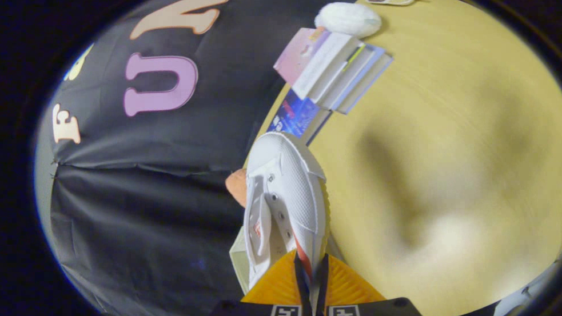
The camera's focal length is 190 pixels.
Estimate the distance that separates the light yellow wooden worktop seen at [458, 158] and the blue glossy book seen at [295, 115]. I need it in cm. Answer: 36.2
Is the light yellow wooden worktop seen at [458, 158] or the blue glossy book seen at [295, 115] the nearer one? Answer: light yellow wooden worktop
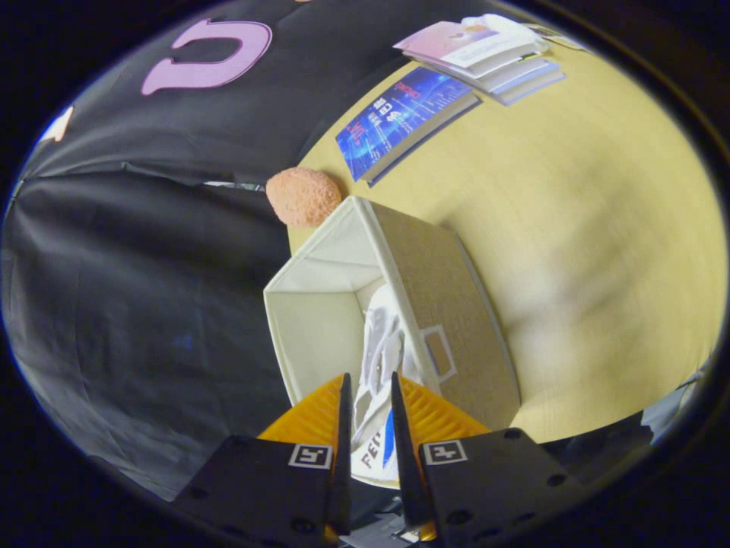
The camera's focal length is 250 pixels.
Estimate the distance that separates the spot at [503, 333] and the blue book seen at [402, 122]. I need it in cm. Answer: 37.6
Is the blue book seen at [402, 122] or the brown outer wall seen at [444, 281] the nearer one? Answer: brown outer wall
